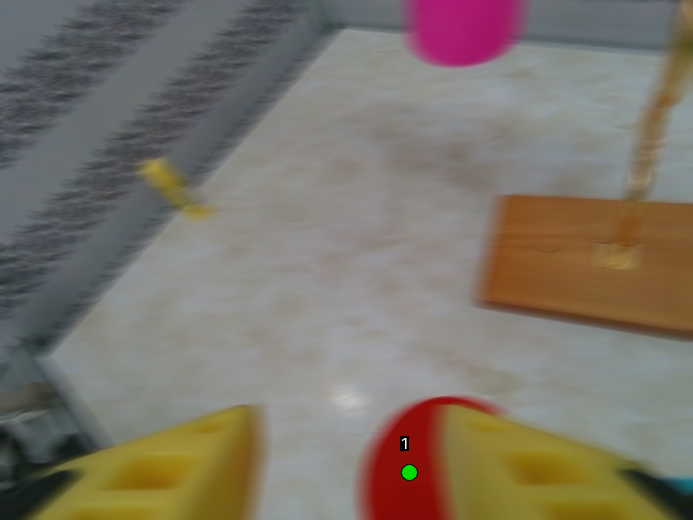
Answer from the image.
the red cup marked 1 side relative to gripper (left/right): right
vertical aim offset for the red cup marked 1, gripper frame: 10.7 cm down
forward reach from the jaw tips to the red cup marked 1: 7.2 cm
